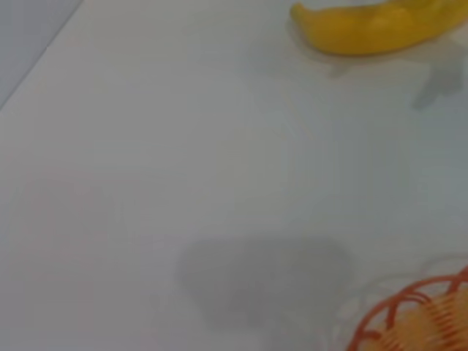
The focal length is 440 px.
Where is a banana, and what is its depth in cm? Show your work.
Position in the image: (389, 25)
Endpoints: (300, 30), (457, 25)
Apparent size = √((457 - 300)² + (30 - 25)²) = 157 px
Actual size ≈ 12.8 cm
Depth = focal length × actual size / apparent size = 440 × 12.8 / 157 = 35.9 cm
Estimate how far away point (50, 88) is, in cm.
42.9
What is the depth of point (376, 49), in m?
0.37
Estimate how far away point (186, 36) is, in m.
0.44
